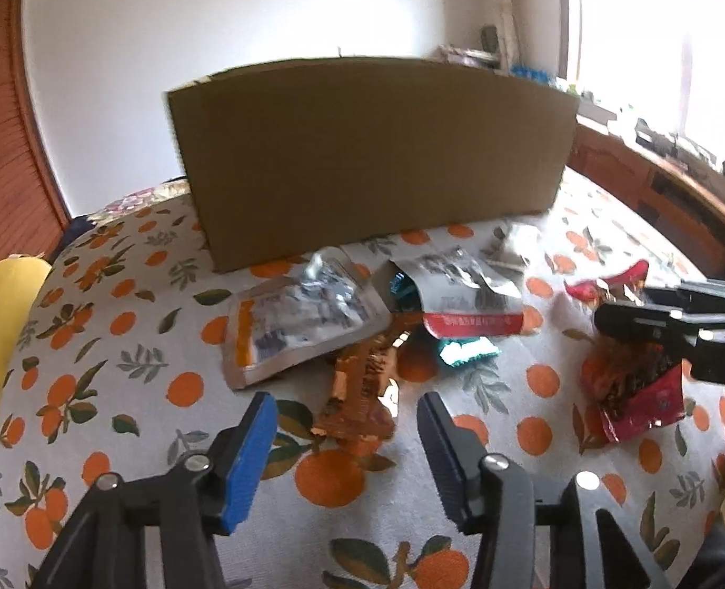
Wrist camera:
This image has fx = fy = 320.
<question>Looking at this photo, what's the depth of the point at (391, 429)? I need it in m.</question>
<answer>around 0.113 m</answer>
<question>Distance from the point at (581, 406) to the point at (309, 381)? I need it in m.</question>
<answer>around 0.136 m</answer>
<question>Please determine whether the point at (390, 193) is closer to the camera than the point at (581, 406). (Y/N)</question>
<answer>N</answer>
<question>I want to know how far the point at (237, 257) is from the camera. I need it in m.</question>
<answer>around 0.195 m</answer>
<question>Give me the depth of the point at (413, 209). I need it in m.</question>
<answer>around 0.221 m</answer>
